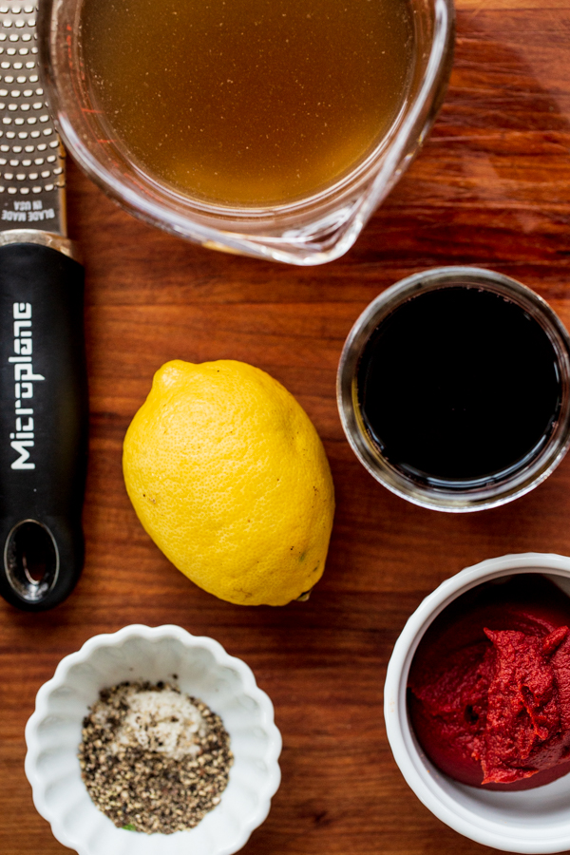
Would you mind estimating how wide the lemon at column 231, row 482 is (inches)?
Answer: 2.3 inches.
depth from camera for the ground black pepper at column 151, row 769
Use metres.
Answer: 0.411 metres.
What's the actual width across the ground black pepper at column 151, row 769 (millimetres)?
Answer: 49 millimetres.
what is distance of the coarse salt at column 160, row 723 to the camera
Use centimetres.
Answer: 41.2 centimetres.
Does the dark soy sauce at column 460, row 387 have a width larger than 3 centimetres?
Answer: Yes.
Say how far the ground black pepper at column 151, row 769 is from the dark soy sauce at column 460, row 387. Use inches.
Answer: 6.4 inches.
